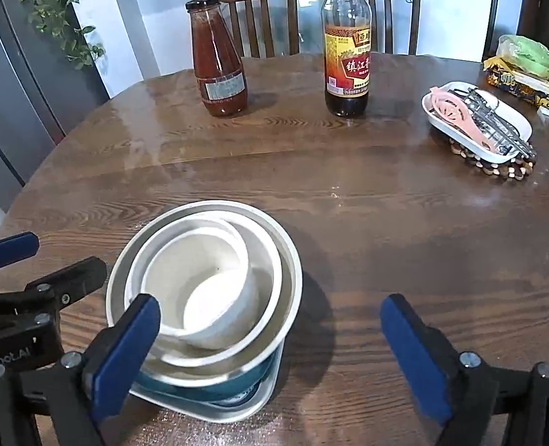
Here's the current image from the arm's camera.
* **proximity winner the spot at 217,360 vs the spot at 457,25:** The spot at 217,360
* **proximity winner the spot at 213,25 vs the spot at 81,69:** The spot at 213,25
* **proximity winner the spot at 484,314 vs the spot at 128,57:** The spot at 484,314
* **the spot at 137,280 depth (from camera):** 202 millimeters
* **the spot at 217,360 to the spot at 213,25 straight line:** 391 millimeters
* **est. distance the spot at 81,69 to the spot at 128,57:** 246 millimeters
* **the spot at 484,314 distance from the spot at 137,280:** 291 millimeters
